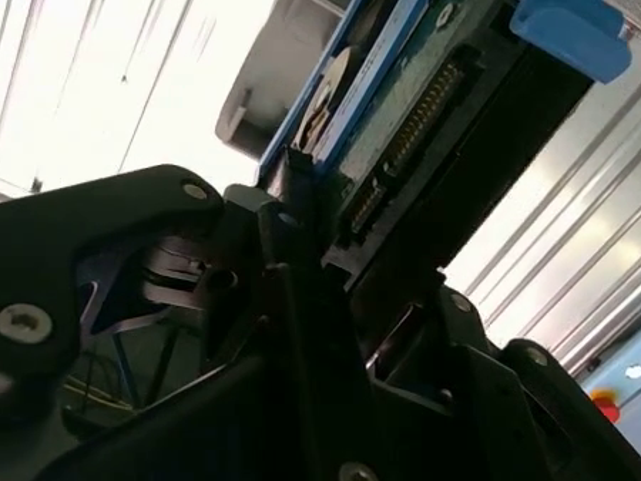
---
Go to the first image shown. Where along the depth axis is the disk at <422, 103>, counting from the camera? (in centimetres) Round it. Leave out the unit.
11
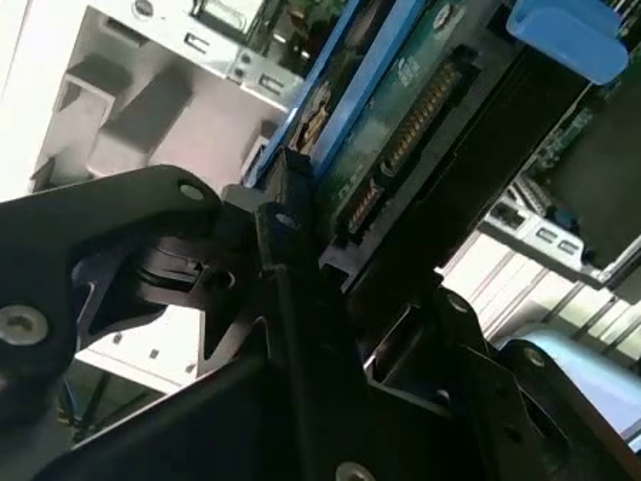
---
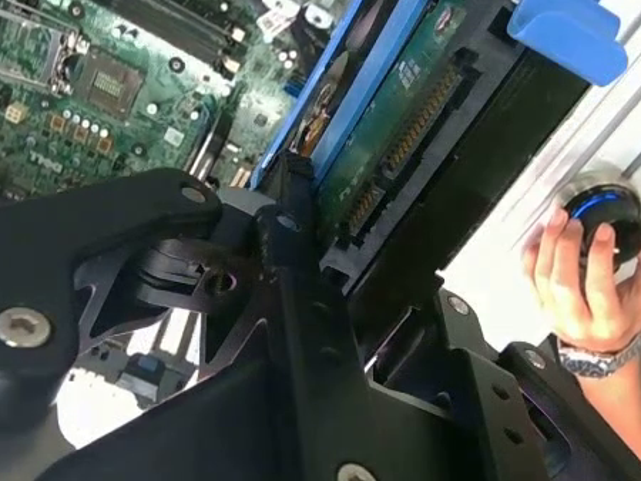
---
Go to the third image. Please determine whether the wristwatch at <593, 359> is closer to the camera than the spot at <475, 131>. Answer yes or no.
No.
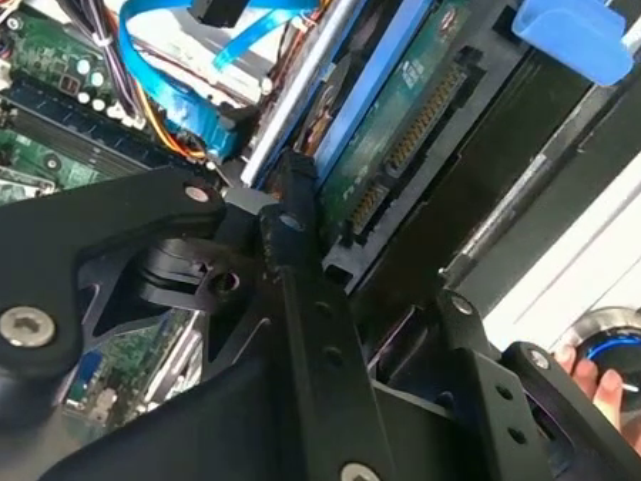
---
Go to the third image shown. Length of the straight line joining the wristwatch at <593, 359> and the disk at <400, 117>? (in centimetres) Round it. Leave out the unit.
48
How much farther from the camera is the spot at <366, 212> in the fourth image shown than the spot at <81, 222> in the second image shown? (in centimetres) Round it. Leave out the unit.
3
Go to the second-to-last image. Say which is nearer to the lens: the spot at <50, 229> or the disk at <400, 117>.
spot at <50, 229>
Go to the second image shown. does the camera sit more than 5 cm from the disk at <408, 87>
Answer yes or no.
Yes.
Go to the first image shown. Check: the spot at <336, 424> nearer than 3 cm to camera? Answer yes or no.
No.
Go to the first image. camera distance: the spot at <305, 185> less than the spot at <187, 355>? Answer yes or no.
Yes.
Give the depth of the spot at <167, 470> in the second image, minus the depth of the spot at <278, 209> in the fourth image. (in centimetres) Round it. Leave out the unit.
-6
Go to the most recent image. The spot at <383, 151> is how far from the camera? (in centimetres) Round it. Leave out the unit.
12
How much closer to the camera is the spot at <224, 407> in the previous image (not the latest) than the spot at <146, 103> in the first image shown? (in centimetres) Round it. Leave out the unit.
38
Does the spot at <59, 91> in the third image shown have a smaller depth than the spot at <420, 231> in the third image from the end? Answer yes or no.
No.
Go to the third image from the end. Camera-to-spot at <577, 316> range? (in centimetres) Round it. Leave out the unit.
55
